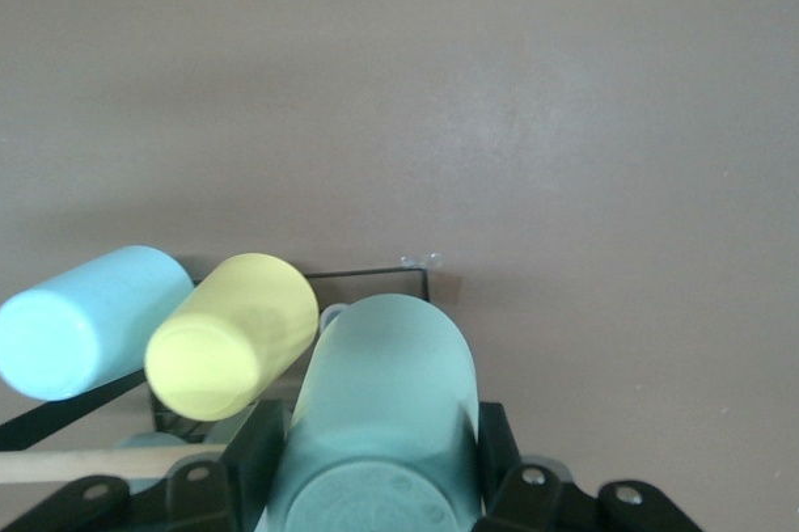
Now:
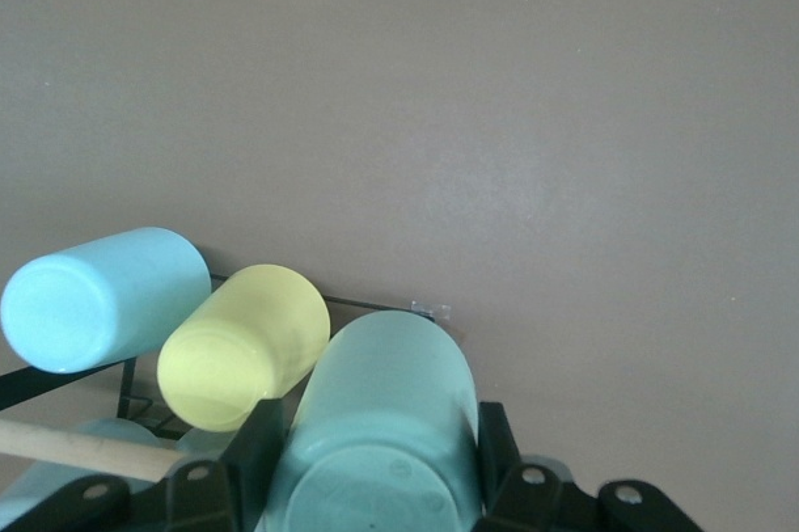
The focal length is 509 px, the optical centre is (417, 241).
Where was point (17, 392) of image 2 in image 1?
[41, 428]
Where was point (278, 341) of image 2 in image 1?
[256, 322]
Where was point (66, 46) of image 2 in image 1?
[7, 97]
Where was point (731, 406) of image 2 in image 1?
[746, 283]
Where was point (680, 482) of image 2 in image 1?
[710, 370]
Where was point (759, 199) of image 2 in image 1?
[728, 66]
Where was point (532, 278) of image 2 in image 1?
[513, 205]
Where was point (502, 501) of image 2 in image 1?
on the gripper
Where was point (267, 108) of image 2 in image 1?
[212, 105]
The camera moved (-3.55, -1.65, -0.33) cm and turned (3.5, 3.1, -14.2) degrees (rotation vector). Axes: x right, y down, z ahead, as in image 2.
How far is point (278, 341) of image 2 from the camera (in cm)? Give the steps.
Same point in image 1: (256, 322)
Lens distortion: small
With the camera's turn undone = (256, 322) rotated by (-3.5, -3.1, 14.2) degrees = (204, 309)
Shift in x = 204 − 278 = -74 px
Pixels from centre = 204 − 417 = -213 px
Depth = (focal length × move right − pixels from centre × move ahead) / shift = (509 × (-3.55) − (-213) × (-0.33)) / (-74) = (-1806.95 − 70.29) / (-74) = -1877.24 / (-74) = 25.4 cm
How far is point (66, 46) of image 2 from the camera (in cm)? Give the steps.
Same point in image 1: (7, 97)
Lens distortion: small
With the camera's turn undone = (7, 97) rotated by (-3.5, -3.1, 14.2) degrees = (16, 23)
Shift in x = 16 − 66 = -50 px
Pixels from centre = 16 − 417 = -401 px
Depth = (focal length × move right − pixels from centre × move ahead) / shift = (509 × (-3.55) − (-401) × (-0.33)) / (-50) = (-1806.95 − 132.33) / (-50) = -1939.28 / (-50) = 38.8 cm
